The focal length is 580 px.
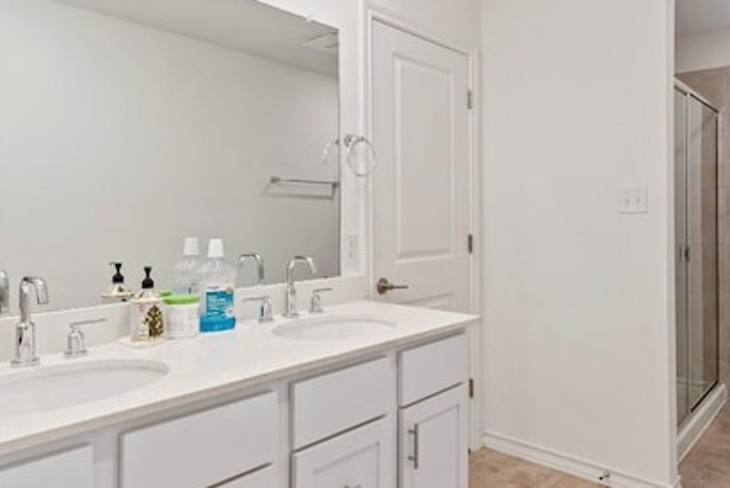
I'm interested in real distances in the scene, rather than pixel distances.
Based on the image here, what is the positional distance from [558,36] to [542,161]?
1.86 ft

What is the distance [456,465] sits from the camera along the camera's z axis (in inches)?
70.1

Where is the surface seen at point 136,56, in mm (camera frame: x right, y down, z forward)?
(-631, -524, 1640)

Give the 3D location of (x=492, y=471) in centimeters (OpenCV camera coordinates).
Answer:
(58, 102, 264)

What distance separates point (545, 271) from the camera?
2.65m

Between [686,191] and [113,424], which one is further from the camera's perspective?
[686,191]

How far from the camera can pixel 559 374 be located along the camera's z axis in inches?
103

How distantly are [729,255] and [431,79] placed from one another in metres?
2.26

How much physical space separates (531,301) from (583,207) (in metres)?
0.51

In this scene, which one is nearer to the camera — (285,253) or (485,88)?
(285,253)

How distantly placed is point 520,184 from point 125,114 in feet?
5.82

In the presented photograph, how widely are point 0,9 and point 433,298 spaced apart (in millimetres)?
1839

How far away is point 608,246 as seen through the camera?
7.98 ft

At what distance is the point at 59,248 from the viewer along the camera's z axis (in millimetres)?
1499

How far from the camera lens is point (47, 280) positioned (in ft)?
4.85

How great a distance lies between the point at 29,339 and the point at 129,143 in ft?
1.84

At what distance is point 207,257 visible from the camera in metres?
1.79

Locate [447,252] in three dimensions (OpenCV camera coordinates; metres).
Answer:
(0.39, 0.03, 2.67)

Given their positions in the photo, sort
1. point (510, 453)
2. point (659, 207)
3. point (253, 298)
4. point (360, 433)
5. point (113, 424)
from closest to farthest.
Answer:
point (113, 424) → point (360, 433) → point (253, 298) → point (659, 207) → point (510, 453)

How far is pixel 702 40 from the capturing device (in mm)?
3436

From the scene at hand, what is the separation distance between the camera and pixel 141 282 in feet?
5.43

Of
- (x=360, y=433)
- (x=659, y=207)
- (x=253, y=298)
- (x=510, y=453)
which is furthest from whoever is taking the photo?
(x=510, y=453)

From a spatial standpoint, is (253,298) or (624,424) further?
(624,424)
